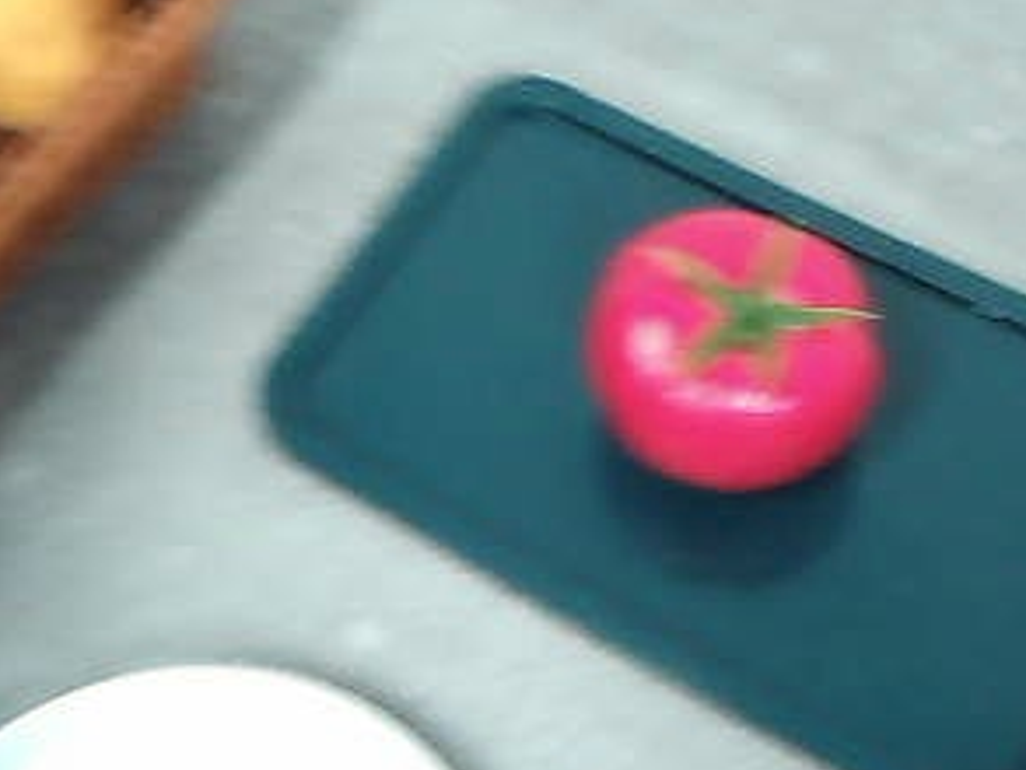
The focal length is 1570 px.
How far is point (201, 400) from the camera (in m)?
0.503
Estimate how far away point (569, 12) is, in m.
0.561
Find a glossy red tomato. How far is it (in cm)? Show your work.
Location: (730, 330)
Opposite edges: (586, 350), (880, 350)
Span in pixels = 880 − 586 = 294 px
Real span ≈ 8.0 cm
Depth = focal length × real span / span in pixels = 1570 × 8.0 / 294 = 42.7 cm
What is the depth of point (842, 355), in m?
0.425
